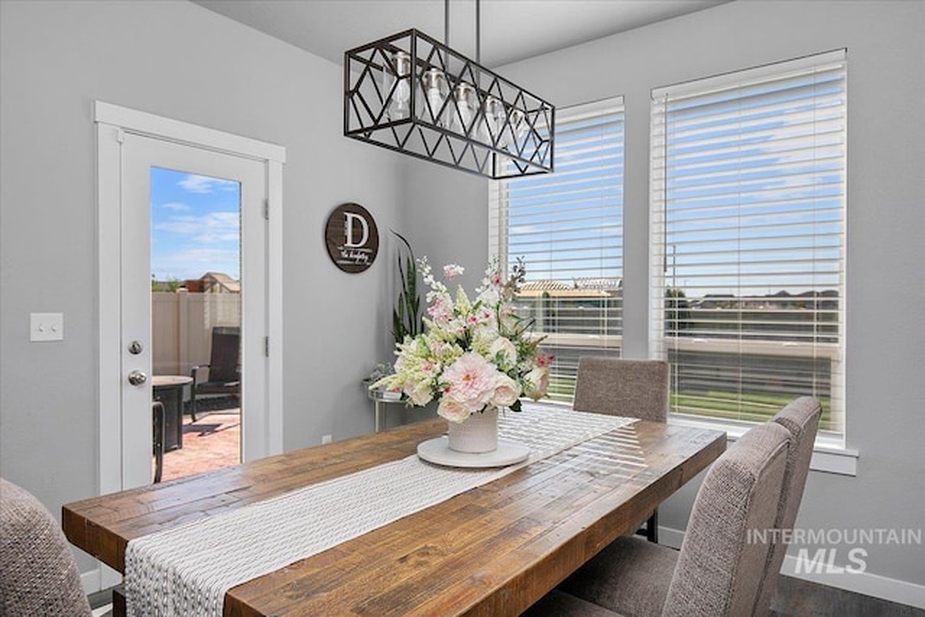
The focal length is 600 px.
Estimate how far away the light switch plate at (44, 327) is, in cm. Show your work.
Opposite edges: (29, 327), (63, 327)
True size: about 14.0 cm
Size in pixels = 63 - 29 = 34 px
Distance = focal length * true size / size in pixels = 600 * 14.0 / 34 = 247.1 cm
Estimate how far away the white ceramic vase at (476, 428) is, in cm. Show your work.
Opposite edges: (447, 430), (498, 430)
True size: about 14.8 cm
Size in pixels = 498 - 447 = 51 px
Distance = focal length * true size / size in pixels = 600 * 14.8 / 51 = 174.1 cm
